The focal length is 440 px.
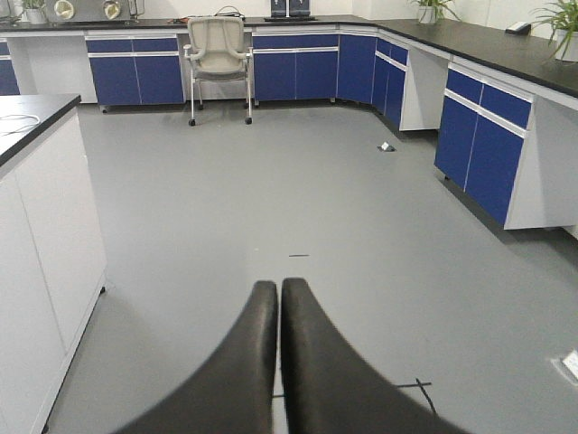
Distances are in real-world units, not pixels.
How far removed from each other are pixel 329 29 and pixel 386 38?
2.152ft

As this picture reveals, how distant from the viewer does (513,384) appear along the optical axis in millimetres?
1332

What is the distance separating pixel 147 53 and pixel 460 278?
10.610 feet

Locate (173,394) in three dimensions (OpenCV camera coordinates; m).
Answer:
(-0.016, 0.030, 0.069)

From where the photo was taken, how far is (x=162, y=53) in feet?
12.87

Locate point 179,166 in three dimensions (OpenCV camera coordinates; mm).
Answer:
(-647, -206, 2942)

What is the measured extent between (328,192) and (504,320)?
3.920 feet

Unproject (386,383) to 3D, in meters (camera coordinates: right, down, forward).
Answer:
(0.017, 0.029, 0.070)

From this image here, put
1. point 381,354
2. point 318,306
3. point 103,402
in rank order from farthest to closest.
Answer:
point 381,354 → point 103,402 → point 318,306

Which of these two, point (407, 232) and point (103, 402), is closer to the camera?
point (103, 402)

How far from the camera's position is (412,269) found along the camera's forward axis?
6.119 ft

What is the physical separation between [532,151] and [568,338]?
74.7cm

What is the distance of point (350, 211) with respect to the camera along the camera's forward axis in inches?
92.30

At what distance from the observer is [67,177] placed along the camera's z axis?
1396mm

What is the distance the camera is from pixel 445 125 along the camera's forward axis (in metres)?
2.50

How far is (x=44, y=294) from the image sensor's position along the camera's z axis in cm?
122.0

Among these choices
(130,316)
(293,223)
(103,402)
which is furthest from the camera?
(293,223)

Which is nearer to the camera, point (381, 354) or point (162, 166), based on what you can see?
point (381, 354)

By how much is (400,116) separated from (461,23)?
3.078 feet

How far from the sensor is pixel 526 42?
2500 millimetres

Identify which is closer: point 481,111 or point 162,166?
point 481,111

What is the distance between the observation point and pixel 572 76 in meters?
1.69

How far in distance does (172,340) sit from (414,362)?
79.5cm
